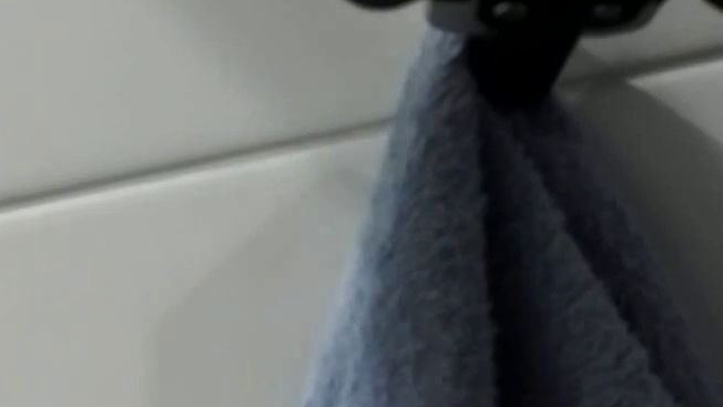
Can you measure the spot at pixel <719, 130> to the spot at pixel <624, 65>, in cm? Tell me briefly.

About 2.2 centimetres, straight-line.

What's the distance to the spot at pixel <709, 46> from the camera position, in cm? Tell me briefly.

Looks like 14.8 centimetres.

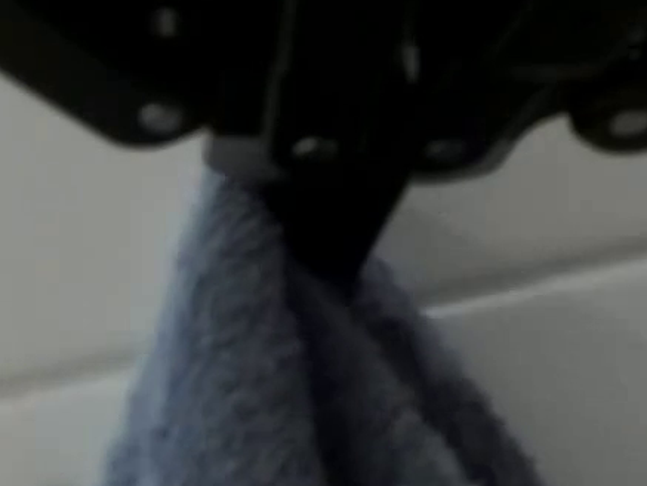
Can you measure the spot at pixel <49, 162> to the spot at pixel <107, 260>, in cm? Tell me briefly.

About 2.0 centimetres, straight-line.

What's the distance to the spot at pixel <551, 175> from the camera position, in cm? Tell me briefly.

Looks like 19.9 centimetres.

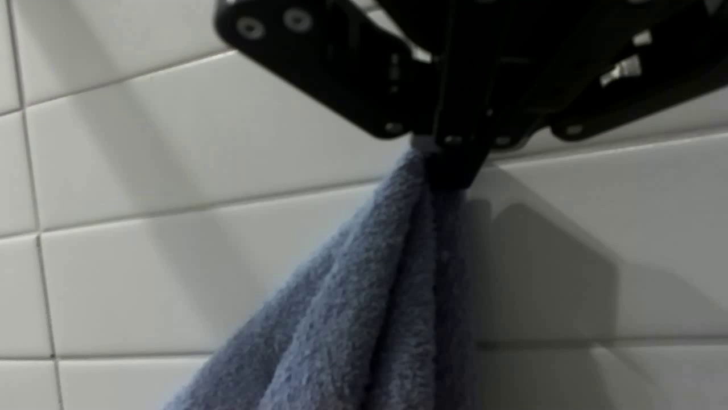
Can you measure the spot at pixel <627, 341> to the spot at pixel <382, 164>, in cm? Tell me briefly.

About 9.8 centimetres, straight-line.

What's the distance to the spot at pixel <382, 164> from the camera position, in cm? Tell me briefly.

Looks like 14.8 centimetres.

